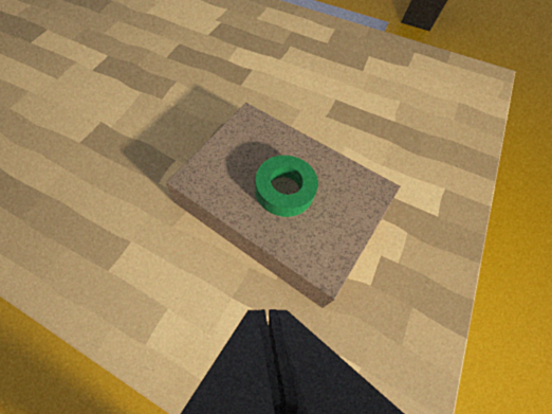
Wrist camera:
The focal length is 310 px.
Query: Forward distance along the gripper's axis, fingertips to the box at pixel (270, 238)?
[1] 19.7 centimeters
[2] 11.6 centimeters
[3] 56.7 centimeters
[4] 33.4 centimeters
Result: [1]
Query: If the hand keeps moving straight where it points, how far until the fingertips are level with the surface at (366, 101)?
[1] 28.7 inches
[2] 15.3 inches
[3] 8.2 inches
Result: [2]
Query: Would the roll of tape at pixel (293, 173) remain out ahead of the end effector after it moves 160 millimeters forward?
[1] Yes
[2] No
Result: [1]
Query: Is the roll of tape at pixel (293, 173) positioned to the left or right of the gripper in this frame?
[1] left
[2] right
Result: [2]
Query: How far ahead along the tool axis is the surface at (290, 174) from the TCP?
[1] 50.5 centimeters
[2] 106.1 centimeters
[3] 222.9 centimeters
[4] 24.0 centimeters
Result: [4]
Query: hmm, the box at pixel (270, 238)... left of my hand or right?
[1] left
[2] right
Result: [2]
